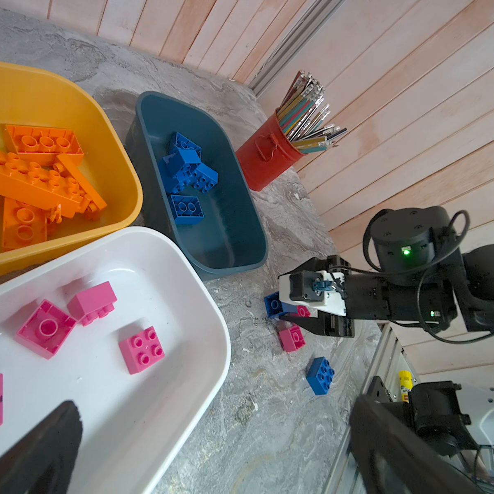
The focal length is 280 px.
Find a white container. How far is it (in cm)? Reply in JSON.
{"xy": [141, 412], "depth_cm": 26.2}
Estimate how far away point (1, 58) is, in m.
0.32
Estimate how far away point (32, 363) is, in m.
0.23
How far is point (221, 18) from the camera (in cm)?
57.2
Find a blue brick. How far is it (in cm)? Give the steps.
Location: (320, 374)
Endpoints: (314, 392), (327, 360)
Span in pixels = √((327 - 314)² + (392 - 360)²) = 35 px
Real span ≈ 5.2 cm
Depth = focal length · real span / span in pixels = 280 · 5.2 / 35 = 41.6 cm
